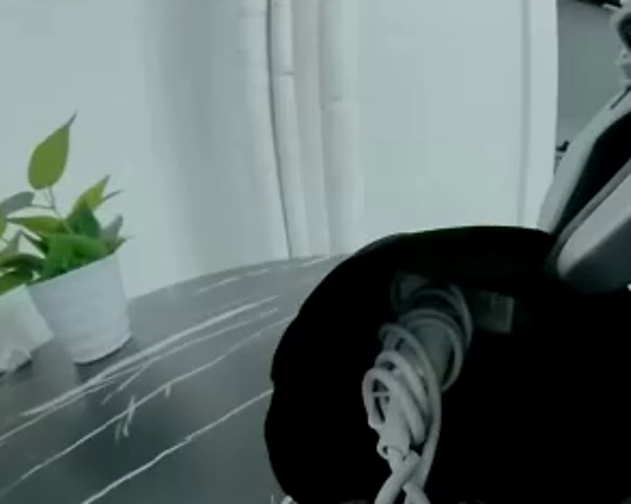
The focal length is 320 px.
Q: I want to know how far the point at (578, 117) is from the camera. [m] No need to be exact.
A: 1.23 m.
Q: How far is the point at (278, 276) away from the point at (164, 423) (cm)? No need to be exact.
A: 32 cm.
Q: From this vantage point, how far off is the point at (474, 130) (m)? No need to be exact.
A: 0.89 m.
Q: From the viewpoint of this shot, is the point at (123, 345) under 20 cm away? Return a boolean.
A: False
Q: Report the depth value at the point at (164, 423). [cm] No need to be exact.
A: 21 cm.
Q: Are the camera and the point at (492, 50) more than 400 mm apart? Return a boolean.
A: True
